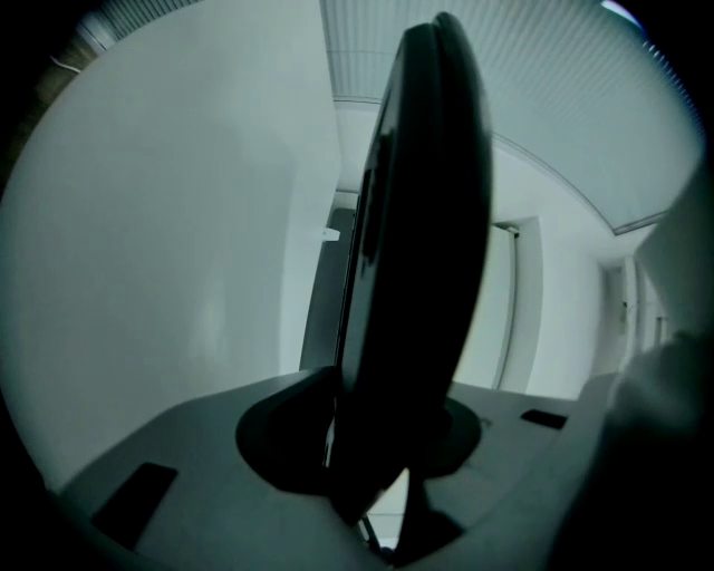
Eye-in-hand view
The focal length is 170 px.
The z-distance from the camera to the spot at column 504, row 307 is 56cm.
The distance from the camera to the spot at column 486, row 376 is 59cm.
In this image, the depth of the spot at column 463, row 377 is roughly 61cm.
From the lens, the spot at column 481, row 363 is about 59cm away.
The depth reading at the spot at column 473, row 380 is 60cm.
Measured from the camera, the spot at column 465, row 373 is 60cm away.
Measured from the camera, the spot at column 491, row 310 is 57cm away.
